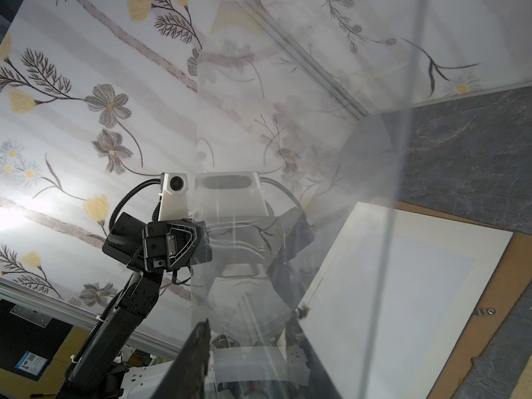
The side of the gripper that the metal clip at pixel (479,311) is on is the right.
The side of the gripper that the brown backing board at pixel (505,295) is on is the right.
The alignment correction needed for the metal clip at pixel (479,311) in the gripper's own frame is 31.9 centimeters to the right and 18.2 centimeters down.
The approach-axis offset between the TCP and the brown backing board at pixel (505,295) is 15.7 centimeters.
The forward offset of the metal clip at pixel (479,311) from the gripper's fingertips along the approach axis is 15.7 centimeters.
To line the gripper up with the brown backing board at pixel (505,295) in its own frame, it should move 34.1 centimeters to the right and 15.4 centimeters down.
